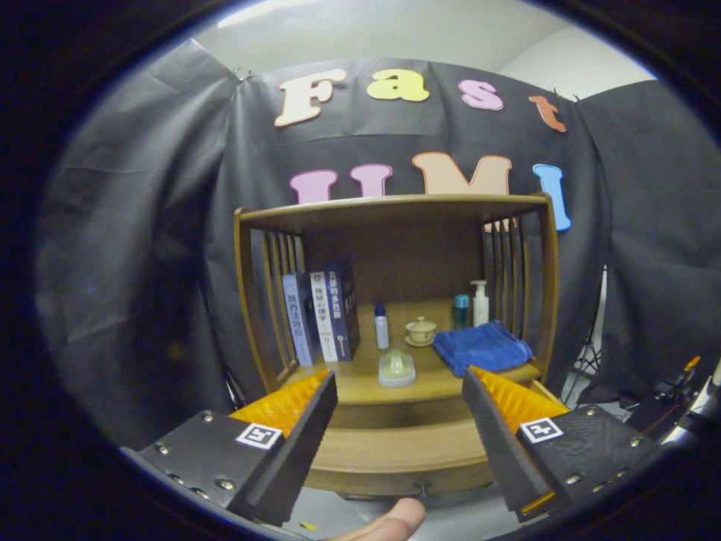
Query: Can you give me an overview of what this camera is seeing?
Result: A two-jawed gripper with black and orange fingers faces a small wooden shelf unit with a drawer, holding books, bottles, a lidded cup and a blue cloth. Black fabric hangs behind it, decorated with colourful letters. A person's fingertip also shows at the bottom of the view.
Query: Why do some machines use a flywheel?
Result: A flywheel stores rotational energy and helps keep the machine's speed steady.
Query: Estimate the camera's range to the folded blue towel at 481,347.
Result: Relative to the camera, the folded blue towel at 481,347 sits at a depth of 47.7 centimeters.
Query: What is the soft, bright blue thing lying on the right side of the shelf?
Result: A folded towel
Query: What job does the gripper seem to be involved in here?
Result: Possibly handling or tidying items on a shelf
